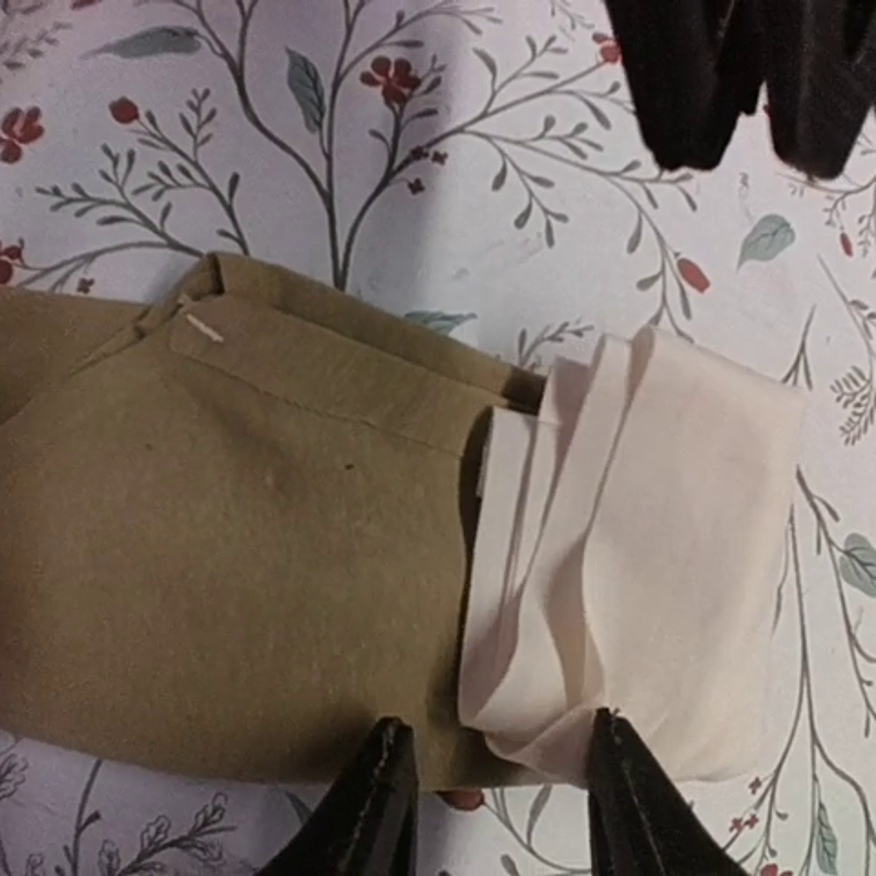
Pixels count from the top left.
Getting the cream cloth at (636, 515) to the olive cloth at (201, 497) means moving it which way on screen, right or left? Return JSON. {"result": "left"}
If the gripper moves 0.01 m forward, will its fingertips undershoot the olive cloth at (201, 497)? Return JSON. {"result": true}
